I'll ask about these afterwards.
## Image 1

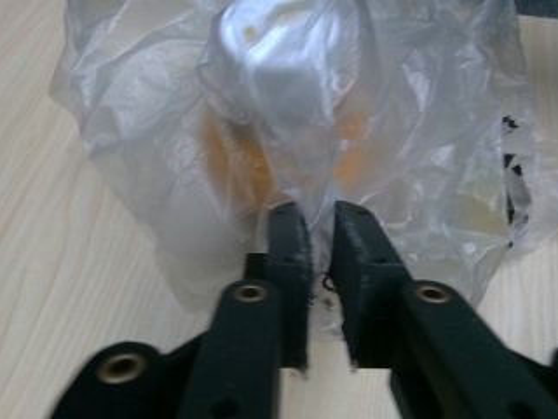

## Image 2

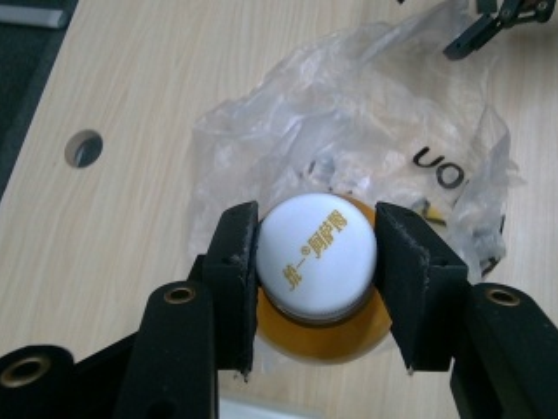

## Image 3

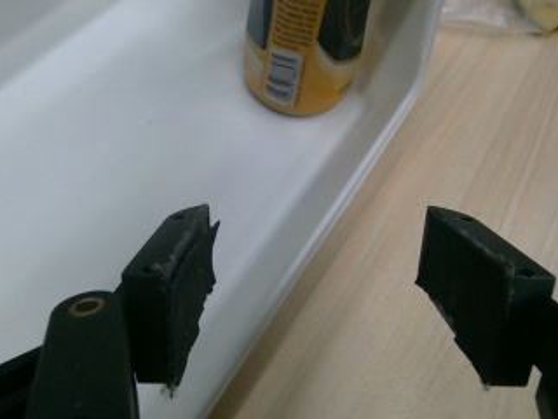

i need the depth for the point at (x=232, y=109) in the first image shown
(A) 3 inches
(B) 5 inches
(B) 5 inches
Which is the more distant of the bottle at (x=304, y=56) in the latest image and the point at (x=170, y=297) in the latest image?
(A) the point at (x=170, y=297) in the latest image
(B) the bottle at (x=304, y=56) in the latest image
(B) the bottle at (x=304, y=56) in the latest image
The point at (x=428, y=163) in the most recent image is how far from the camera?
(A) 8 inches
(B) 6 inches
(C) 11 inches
(A) 8 inches
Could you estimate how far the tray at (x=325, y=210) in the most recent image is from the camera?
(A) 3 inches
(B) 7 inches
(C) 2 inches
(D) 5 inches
(B) 7 inches
